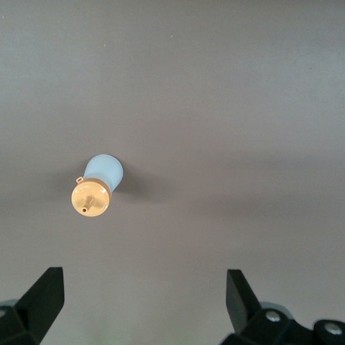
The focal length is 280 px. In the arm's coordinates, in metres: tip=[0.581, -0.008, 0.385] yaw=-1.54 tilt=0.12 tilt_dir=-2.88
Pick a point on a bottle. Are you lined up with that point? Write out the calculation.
Bottle: pixel (95, 189)
Spot straight below the gripper: (152, 159)
Gap right in the image ~ -0.077 m
Gap up in the image ~ -0.012 m
Image right, in the arm's axes = (cos(yaw), sin(yaw)) = (cos(-1.54), sin(-1.54)) = (0.031, -1.000)
Image up, in the arm's axes = (-sin(yaw), cos(yaw)) = (1.000, 0.031)
Move = gap right * image right + gap up * image up = -0.077 * (0.031, -1.000) + (-0.012) * (1.000, 0.031) = (-0.014, 0.077) m
Goal = tip + move = (0.581, -0.008) + (-0.014, 0.077) = (0.567, 0.069) m
Length of the move = sqrt((-0.014)**2 + 0.077**2) = 0.078 m
Lined up (within 0.02 m)? 0.078 >= 0.02, so no
